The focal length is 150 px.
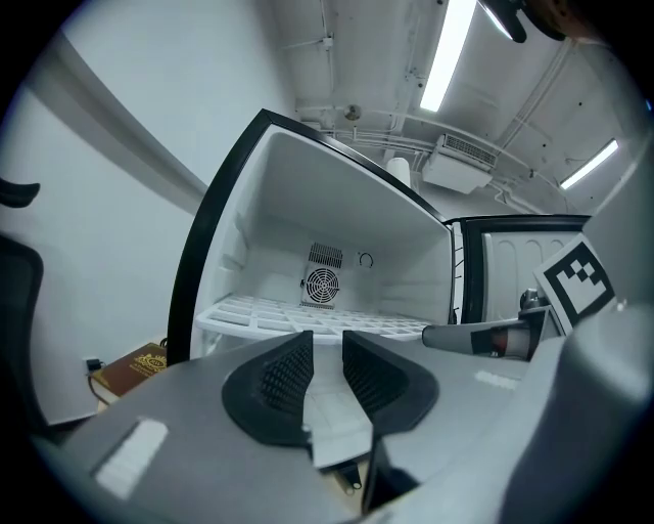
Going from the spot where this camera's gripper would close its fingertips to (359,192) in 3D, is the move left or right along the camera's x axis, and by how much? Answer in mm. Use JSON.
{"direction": "right", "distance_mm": 38}

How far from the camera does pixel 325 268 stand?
14.48 inches

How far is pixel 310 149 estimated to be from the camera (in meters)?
0.16

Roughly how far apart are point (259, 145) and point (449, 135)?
2220 mm

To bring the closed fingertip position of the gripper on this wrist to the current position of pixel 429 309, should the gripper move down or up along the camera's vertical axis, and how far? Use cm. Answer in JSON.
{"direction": "down", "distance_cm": 5.6}

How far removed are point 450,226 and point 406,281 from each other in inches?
6.38

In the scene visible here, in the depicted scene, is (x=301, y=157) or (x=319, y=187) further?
(x=319, y=187)

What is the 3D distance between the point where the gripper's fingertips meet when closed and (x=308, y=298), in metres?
0.24

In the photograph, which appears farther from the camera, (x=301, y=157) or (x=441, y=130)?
(x=441, y=130)

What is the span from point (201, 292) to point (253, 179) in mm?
119

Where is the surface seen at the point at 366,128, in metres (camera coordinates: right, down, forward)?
(0.450, -1.583, 1.548)

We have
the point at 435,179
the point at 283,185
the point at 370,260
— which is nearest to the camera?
the point at 283,185

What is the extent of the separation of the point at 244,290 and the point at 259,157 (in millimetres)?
246

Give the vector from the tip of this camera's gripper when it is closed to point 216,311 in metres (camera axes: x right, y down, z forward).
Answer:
(-0.112, -0.003, 0.009)

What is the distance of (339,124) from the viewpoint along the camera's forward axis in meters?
1.53

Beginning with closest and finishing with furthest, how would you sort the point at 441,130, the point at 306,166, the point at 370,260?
1. the point at 306,166
2. the point at 370,260
3. the point at 441,130

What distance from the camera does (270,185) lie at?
22.2 cm

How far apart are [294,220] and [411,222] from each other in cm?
24.4

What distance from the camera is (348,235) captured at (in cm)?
38.3

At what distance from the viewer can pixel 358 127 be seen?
61.10 inches

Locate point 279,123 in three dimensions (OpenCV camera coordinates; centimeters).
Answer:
(-5.7, -15.3, 13.9)

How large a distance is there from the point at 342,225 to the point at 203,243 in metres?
0.28

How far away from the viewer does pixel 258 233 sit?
0.30m

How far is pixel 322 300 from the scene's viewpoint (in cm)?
35.2

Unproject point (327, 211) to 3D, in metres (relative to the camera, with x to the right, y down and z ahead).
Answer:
(-0.004, -0.088, 0.289)

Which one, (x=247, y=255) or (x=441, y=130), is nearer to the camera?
(x=247, y=255)

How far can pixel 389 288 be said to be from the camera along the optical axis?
388 mm
